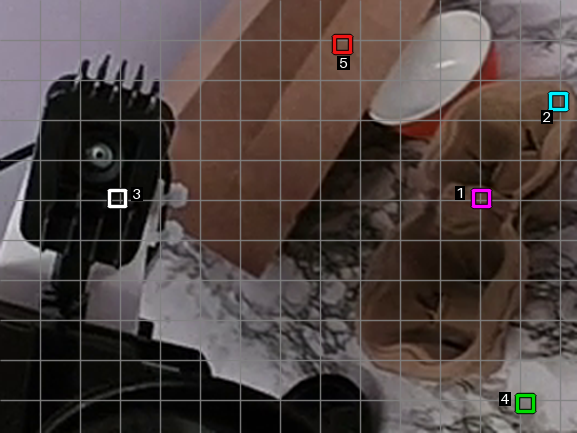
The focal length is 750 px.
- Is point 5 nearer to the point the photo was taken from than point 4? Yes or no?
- no
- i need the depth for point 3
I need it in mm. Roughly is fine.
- Its depth is about 205 mm.
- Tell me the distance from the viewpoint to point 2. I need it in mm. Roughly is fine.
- Estimated at 460 mm.
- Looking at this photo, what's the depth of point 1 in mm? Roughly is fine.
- I'd say 446 mm.
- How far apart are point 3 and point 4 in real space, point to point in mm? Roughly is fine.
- About 300 mm, straight-line.
